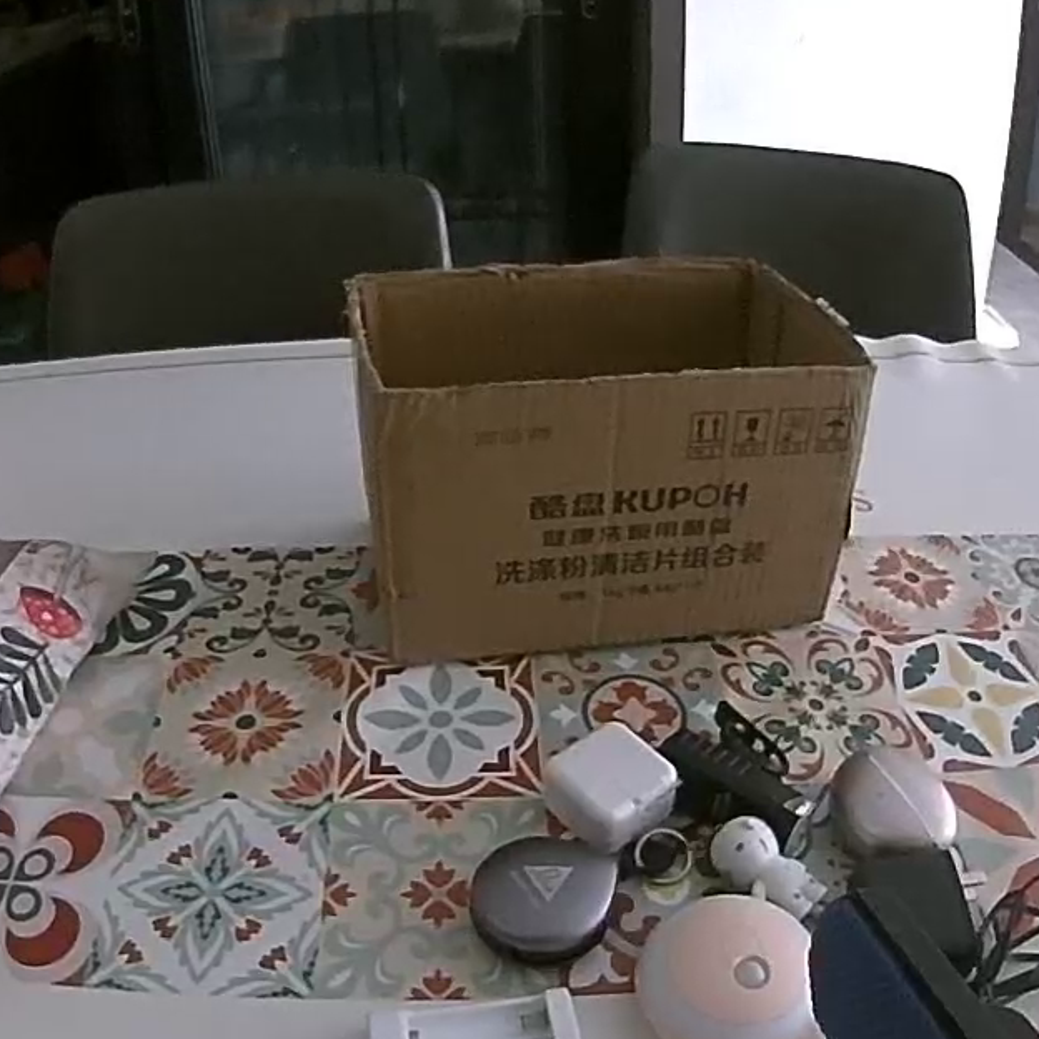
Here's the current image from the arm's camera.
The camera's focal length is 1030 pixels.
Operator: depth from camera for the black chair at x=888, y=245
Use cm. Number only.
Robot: 90.4
